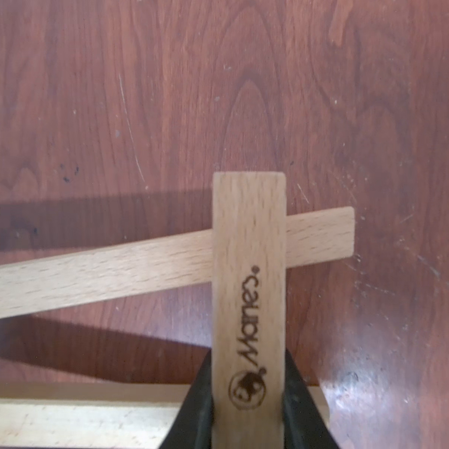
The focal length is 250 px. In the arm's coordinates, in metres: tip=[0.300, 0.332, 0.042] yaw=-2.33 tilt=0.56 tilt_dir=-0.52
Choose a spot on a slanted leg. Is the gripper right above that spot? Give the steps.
Slanted leg: pixel (97, 271)
Where the gripper would land: (251, 364)
Offset right in the picture ≈ -0.060 m
Offset up in the picture ≈ 0.031 m
Picture right, in the arm's axes = (cos(yaw), sin(yaw)) = (cos(-2.33), sin(-2.33)) = (-0.688, -0.725)
Picture up, in the arm's axes = (-sin(yaw), cos(yaw)) = (0.725, -0.688)
Move = offset right * picture right + offset up * picture up = -0.060 * (-0.688, -0.725) + 0.031 * (0.725, -0.688) = (0.064, 0.022) m
New position = tip + move = (0.300, 0.332) + (0.064, 0.022) = (0.364, 0.354) m
Length of the move = sqrt(0.064^2 + 0.022^2) = 0.068 m
Lined up (within 0.02 m)? 0.068 >= 0.02, so no
